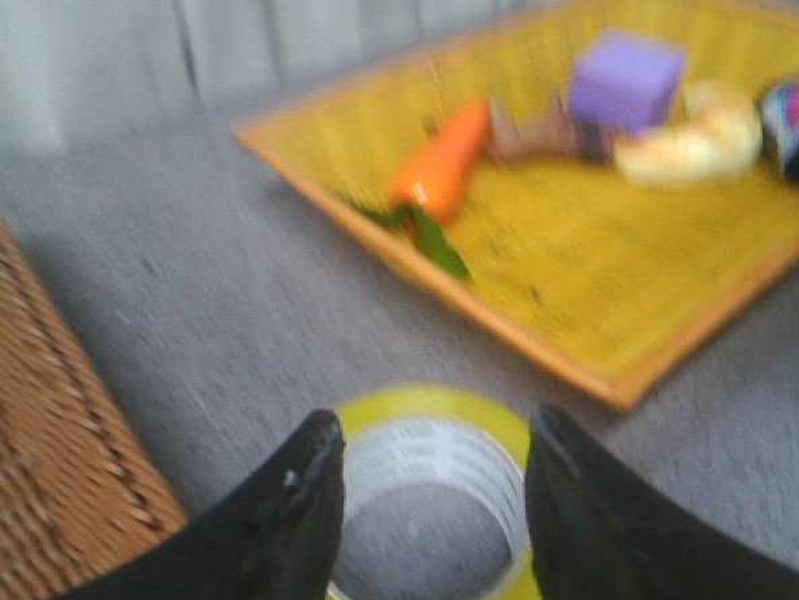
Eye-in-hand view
The tape at (x=414, y=437) is fixed in place; which horizontal direction should the brown wicker basket at (x=85, y=502) be shifted to reach it?
Options: right | left
right
Should the gripper move down or up in the image if it needs to back off from the brown wicker basket at (x=85, y=502)?
Options: down | up
up
would the gripper's fingertips end up short of the brown wicker basket at (x=85, y=502) after going 85 millimetres forward?
Options: Yes | No
Yes
